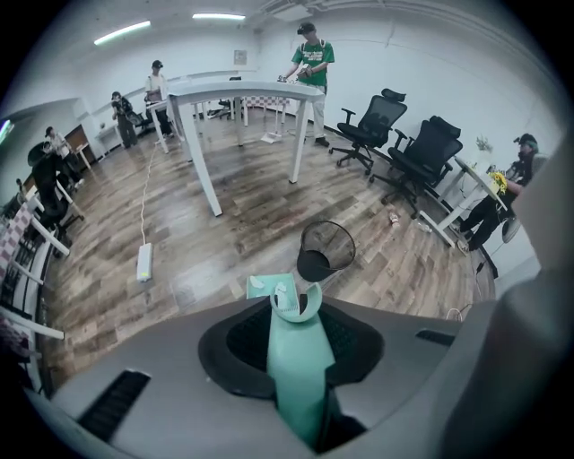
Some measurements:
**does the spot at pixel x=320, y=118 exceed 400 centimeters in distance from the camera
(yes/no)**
no

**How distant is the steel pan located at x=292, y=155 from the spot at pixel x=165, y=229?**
not found

